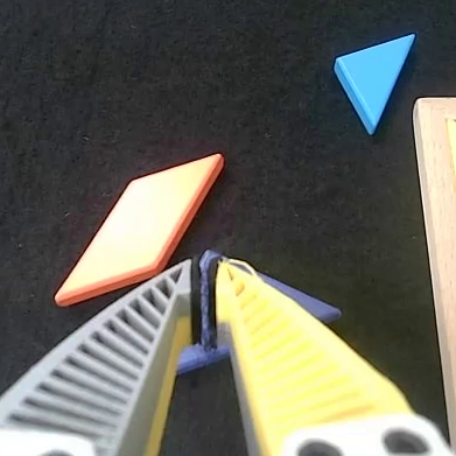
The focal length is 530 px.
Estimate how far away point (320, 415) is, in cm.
8.5
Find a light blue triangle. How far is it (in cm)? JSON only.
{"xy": [376, 76], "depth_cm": 20.4}
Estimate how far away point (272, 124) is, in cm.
20.5
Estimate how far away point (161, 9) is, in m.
0.237
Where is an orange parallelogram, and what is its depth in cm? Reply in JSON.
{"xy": [142, 224], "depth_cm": 18.6}
